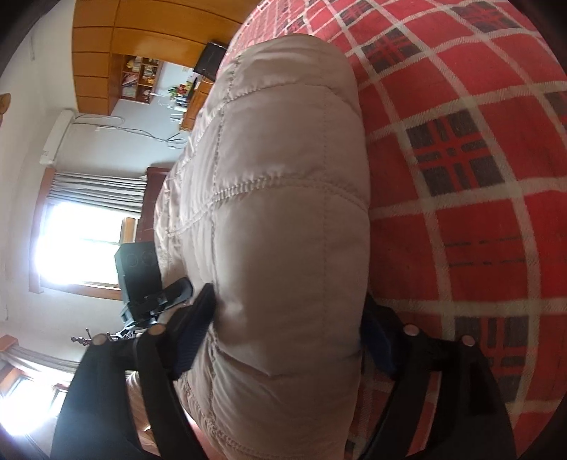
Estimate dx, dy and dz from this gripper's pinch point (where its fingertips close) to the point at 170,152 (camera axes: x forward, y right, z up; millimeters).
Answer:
(2452, -1557, 1134)

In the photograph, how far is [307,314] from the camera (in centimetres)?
7.5

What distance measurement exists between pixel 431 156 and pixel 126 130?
333.2 cm

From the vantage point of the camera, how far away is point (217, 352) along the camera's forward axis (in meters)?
0.091

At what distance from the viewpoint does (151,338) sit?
6.5cm

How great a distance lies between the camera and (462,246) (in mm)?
72

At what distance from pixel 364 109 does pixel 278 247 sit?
0.387ft

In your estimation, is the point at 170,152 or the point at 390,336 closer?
the point at 390,336

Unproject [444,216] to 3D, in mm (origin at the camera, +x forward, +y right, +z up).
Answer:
(81, 76, 7)

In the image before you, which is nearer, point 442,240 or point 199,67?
point 442,240

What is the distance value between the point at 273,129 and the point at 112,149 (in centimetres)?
317.9

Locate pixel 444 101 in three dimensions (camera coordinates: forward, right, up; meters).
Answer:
(0.078, 0.089, 0.071)

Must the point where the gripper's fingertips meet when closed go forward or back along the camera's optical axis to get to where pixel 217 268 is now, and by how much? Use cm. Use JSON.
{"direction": "back", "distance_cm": 3.5}

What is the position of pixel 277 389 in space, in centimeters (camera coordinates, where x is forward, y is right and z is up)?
(7.2, -0.2, -6.6)

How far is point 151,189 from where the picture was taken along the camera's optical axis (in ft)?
7.543

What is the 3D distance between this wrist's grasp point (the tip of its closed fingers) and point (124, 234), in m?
2.820

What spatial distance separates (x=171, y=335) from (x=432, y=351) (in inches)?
4.13

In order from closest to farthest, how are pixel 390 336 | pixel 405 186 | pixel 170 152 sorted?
pixel 390 336
pixel 405 186
pixel 170 152

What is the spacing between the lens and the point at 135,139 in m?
2.253

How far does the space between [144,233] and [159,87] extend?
2.157 meters

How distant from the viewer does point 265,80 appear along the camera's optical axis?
84 mm

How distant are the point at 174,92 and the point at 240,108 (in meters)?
3.409

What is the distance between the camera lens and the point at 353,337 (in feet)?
0.272

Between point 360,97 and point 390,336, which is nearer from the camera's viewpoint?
point 390,336

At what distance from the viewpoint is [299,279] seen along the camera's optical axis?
0.075m

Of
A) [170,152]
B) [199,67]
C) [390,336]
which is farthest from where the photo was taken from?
[170,152]

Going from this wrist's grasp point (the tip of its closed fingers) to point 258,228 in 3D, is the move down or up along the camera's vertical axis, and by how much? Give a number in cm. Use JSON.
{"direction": "up", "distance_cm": 3.8}
